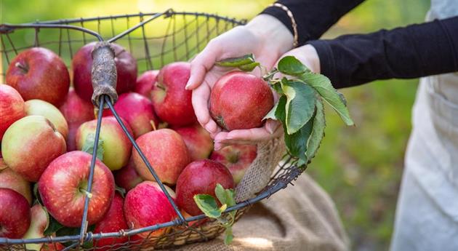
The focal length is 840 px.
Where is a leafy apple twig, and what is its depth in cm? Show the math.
Location: (299, 103)
Opposite edges: (251, 54), (323, 135)
Size in pixels = √((323 − 251)² + (135 − 54)²) = 108 px
Real size ≈ 11.6 cm
Depth = focal length × real size / size in pixels = 840 × 11.6 / 108 = 90.2 cm
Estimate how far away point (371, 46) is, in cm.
101.6
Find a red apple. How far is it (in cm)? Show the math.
Location: (74, 189)
Opposite edges: (40, 177), (111, 200)
Size in pixels = √((111 − 40)² + (200 − 177)²) = 75 px
Real size ≈ 7.8 cm
Depth = focal length × real size / size in pixels = 840 × 7.8 / 75 = 87.4 cm
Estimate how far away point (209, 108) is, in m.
0.972
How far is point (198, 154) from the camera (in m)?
1.019
